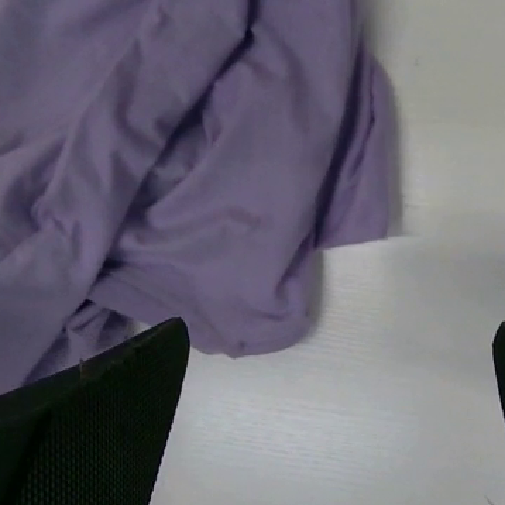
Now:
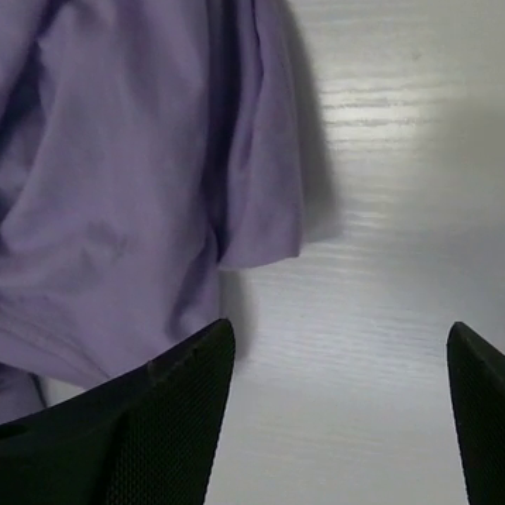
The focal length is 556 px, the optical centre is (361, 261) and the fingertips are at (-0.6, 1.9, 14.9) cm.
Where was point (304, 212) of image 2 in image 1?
[391, 211]
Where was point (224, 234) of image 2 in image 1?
[324, 228]
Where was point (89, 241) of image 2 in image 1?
[231, 219]
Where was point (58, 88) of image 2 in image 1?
[230, 113]
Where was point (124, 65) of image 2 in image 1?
[290, 102]
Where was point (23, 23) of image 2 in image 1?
[210, 70]
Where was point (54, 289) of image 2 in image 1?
[183, 258]
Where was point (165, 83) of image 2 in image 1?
[314, 117]
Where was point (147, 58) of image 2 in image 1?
[304, 101]
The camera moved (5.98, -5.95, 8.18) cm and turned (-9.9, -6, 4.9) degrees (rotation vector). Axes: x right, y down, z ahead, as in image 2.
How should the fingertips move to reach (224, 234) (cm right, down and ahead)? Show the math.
Match in image 1: (324, 228)
Lens distortion: small
Corrected for the turn = (324, 228) rotated by (9.9, 6, -4.9) degrees = (375, 131)
Disparity in x = 375 − 224 = 151 px
Pixels from centre = 375 − 361 = 14 px
Depth = (focal length × move right − pixels from centre × move ahead) ÷ disparity = (556 × 5.98 − 14 × 8.18) ÷ 151 = (3324.88 − 114.52) ÷ 151 = 3210.36 ÷ 151 = 21.3 cm
Right of the camera = (x − centre x) × depth ÷ focal length = (224 − 361) × 21.3 ÷ 556 = -5.2 cm
Down from the camera = (y − centre y) × depth ÷ focal length = (234 − 261) × 21.3 ÷ 556 = -1.0 cm
Offset = (right, down, depth) − fingertips = (-5.2, -1.0, 21.3) − (-0.6, 1.9, 14.9) = (-4.6, -2.9, 6.4) cm
If I closed now, would that point be between the fingertips? no
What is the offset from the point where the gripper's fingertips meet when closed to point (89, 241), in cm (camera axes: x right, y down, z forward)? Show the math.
Match in image 1: (231, 219)
Lens distortion: small
Corrected for the turn = (231, 219) rotated by (9.9, 6, -4.9) degrees = (281, 131)
Disparity in x = 281 − 89 = 192 px
Pixels from centre = 281 − 361 = -80 px
Depth = (focal length × move right − pixels from centre × move ahead) ÷ disparity = (556 × 5.98 − (-80) × 8.18) ÷ 192 = (3324.88 − (-654.4)) ÷ 192 = 3979.28 ÷ 192 = 20.7 cm
Right of the camera = (x − centre x) × depth ÷ focal length = (89 − 361) × 20.7 ÷ 556 = -10.1 cm
Down from the camera = (y − centre y) × depth ÷ focal length = (241 − 261) × 20.7 ÷ 556 = -0.7 cm
Offset = (right, down, depth) − fingertips = (-10.1, -0.7, 20.7) − (-0.6, 1.9, 14.9) = (-9.5, -2.6, 5.8) cm
If I closed now, would that point be between the fingertips? no
